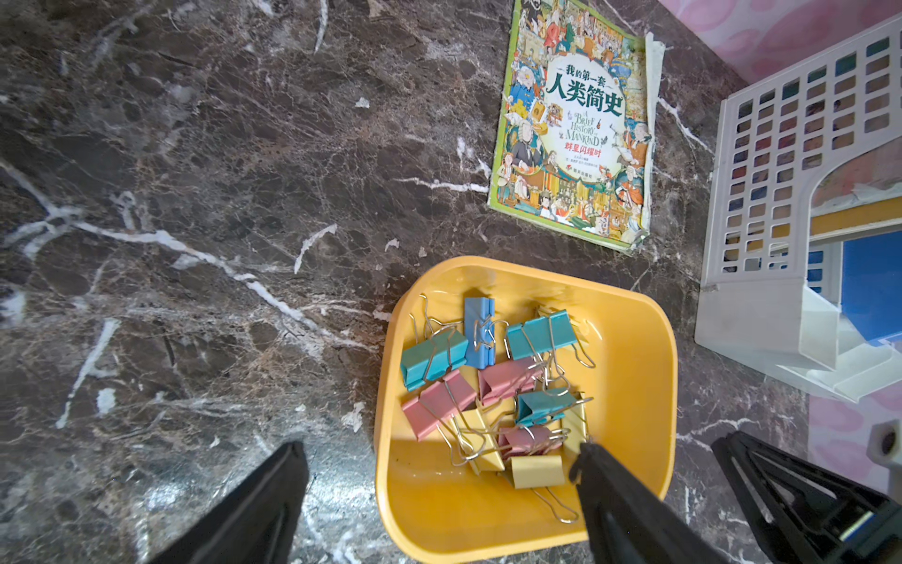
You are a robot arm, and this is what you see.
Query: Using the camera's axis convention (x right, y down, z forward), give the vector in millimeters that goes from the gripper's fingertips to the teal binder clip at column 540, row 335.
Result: (81, -9, 162)
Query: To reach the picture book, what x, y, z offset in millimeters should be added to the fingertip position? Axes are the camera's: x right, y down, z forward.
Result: (127, -149, 211)
